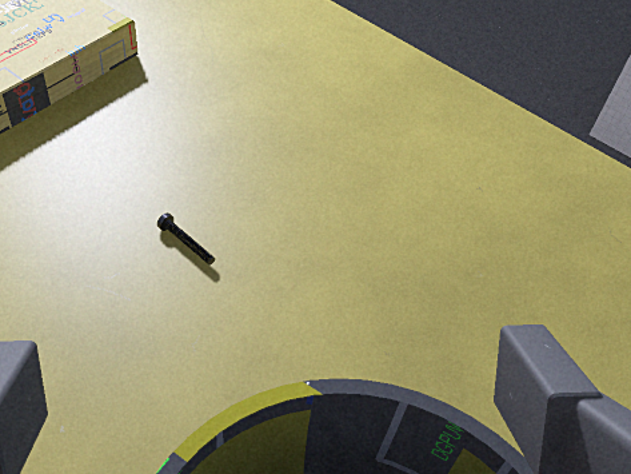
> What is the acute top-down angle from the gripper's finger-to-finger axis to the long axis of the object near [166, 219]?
47°
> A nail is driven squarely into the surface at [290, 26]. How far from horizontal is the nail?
90°
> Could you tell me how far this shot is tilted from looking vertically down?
41°
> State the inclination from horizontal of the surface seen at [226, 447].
88°
